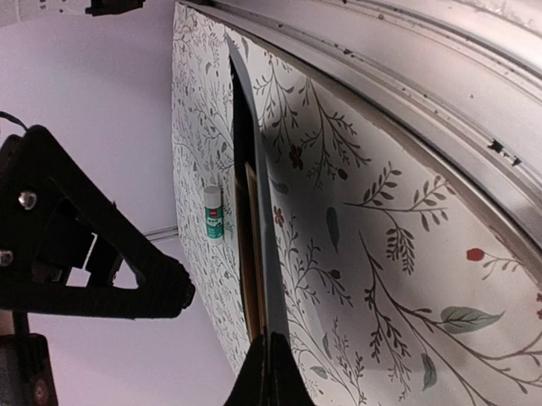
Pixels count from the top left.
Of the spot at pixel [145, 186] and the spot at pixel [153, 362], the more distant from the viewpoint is the spot at pixel [145, 186].
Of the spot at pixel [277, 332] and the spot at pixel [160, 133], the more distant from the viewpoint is the spot at pixel [160, 133].
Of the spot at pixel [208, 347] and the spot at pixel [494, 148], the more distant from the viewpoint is the spot at pixel [208, 347].
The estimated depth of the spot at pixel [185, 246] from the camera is 81 cm.
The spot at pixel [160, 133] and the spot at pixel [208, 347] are 58 cm apart.
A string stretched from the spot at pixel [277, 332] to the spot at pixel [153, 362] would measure 74 cm.
